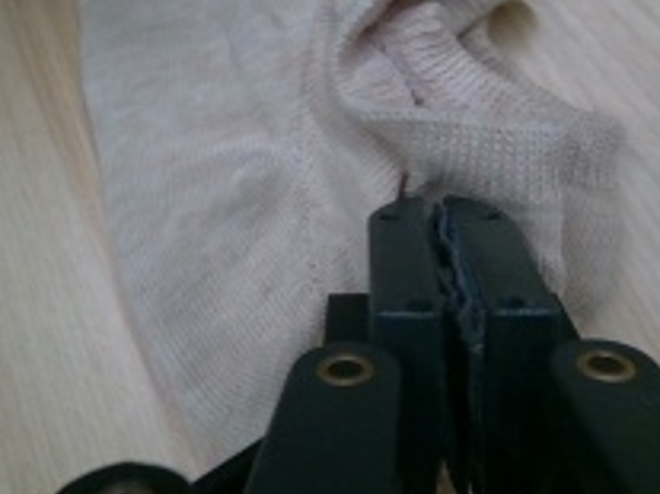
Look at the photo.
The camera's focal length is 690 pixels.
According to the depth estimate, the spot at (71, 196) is 5.1 inches from the camera.
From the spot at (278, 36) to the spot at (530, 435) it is 3.1 inches.
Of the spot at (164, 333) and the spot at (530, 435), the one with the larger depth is the spot at (164, 333).
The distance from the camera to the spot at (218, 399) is 4.0 inches.
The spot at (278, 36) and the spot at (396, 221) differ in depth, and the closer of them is the spot at (396, 221).
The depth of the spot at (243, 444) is 3.9 inches.
